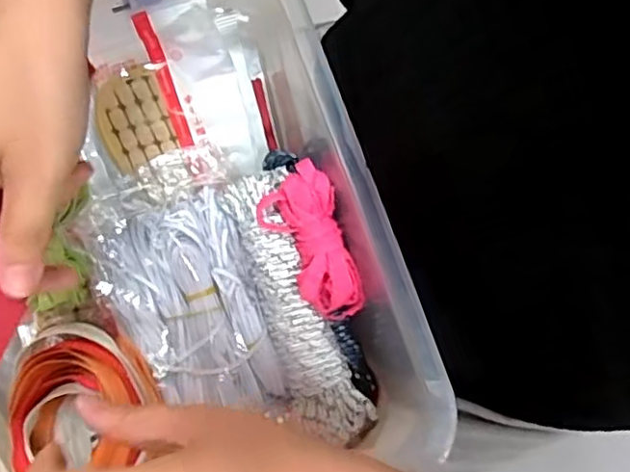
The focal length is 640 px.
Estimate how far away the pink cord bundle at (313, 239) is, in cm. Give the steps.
Endpoints: (281, 182), (359, 311)
True size ≈ 8.6 cm
Size in the image = √((359 - 281)² + (311 - 182)²) = 151 px
Depth = focal length × true size / size in the image = 640 × 8.6 / 151 = 36.5 cm
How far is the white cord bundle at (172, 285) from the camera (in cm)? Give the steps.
Endpoints: (139, 191), (207, 403)
True size ≈ 13.4 cm
Size in the image = √((207 - 139)² + (403 - 191)²) = 223 px
Depth = focal length × true size / size in the image = 640 × 13.4 / 223 = 38.5 cm
